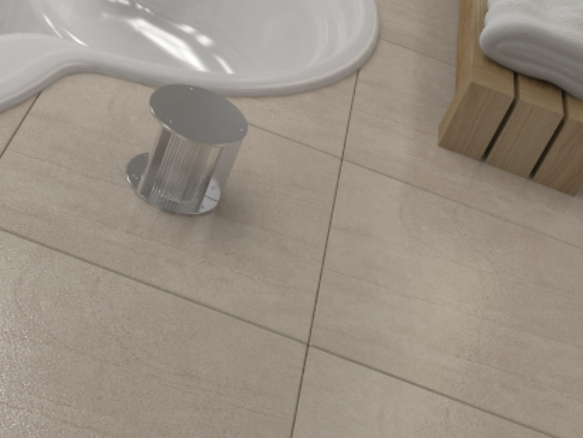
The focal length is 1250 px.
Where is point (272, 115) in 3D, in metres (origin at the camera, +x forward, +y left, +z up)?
(2.16, 0.03, 0.18)

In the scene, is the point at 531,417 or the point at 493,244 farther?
the point at 493,244

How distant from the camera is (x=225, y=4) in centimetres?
294

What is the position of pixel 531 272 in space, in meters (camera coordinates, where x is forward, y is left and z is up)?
(2.05, -0.38, -0.09)

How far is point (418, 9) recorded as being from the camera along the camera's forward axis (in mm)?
2724

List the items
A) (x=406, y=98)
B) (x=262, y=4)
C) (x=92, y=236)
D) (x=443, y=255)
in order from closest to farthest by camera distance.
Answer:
(x=92, y=236) → (x=443, y=255) → (x=406, y=98) → (x=262, y=4)

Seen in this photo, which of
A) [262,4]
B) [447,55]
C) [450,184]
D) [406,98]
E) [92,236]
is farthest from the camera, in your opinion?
[262,4]

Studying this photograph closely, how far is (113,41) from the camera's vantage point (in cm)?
298

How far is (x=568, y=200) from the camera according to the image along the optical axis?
7.50 feet

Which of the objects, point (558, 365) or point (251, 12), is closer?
point (558, 365)

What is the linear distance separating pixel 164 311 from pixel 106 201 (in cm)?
23

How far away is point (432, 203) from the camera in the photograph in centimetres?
212

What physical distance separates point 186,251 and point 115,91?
0.40 metres

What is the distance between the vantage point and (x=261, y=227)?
189 centimetres

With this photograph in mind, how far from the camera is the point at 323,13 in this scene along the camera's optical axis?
267 centimetres

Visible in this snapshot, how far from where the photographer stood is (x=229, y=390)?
1.59 metres

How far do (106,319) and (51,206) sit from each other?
230mm

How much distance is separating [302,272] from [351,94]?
0.58 metres

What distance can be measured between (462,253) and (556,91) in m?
0.43

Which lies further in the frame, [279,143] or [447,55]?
[447,55]

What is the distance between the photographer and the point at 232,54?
116 inches

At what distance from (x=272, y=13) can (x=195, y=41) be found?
241 millimetres

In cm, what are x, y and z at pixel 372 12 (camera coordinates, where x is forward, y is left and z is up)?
(259, -16, 42)
